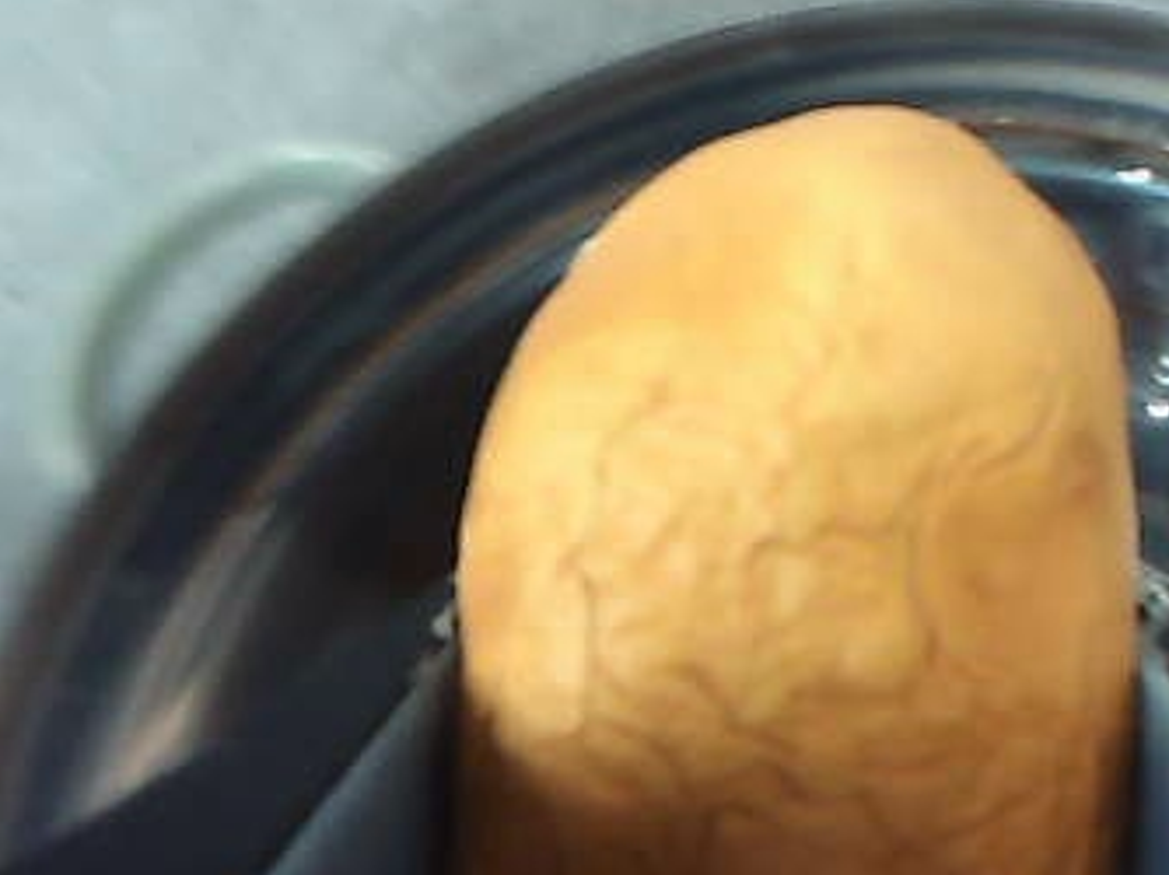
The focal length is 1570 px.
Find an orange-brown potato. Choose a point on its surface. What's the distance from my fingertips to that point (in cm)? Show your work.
Where the fingertips would meet: pixel (806, 618), depth ≈ 13.4 cm
Orange-brown potato: pixel (799, 530), depth ≈ 9.6 cm
Ahead = object depth − fingertip depth = 9.6 − 13.4 = -3.8 cm
Right of the fingertips ≈ 0.0 cm
Down from the fingertips ≈ -1.3 cm
Straight-line distance = √(ahead² + right² + down²) = √((-3.8)² + 0.0² + (-1.3)²) = 4.0 cm
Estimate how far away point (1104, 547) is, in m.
0.109
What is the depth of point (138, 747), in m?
0.214
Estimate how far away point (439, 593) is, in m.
0.125
